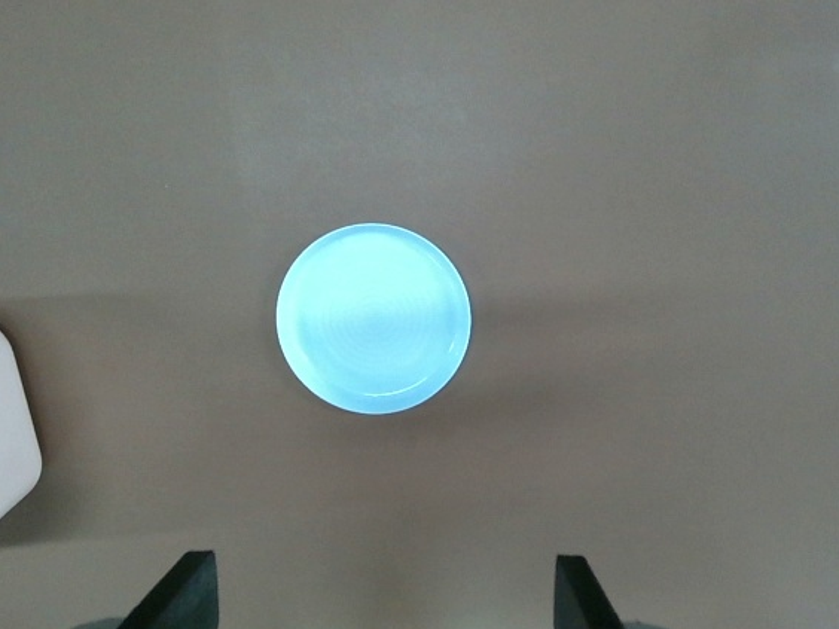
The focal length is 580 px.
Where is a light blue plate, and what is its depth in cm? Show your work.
Position in the image: (372, 318)
Edge pixels: (277, 318), (470, 318)
Apparent span = 470 - 277 = 193 px
Actual span ≈ 18.4 cm
Depth = focal length * actual span / apparent span = 580 * 18.4 / 193 = 55.3 cm
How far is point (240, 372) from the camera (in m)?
0.573
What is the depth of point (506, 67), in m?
0.510
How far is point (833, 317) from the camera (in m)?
0.580
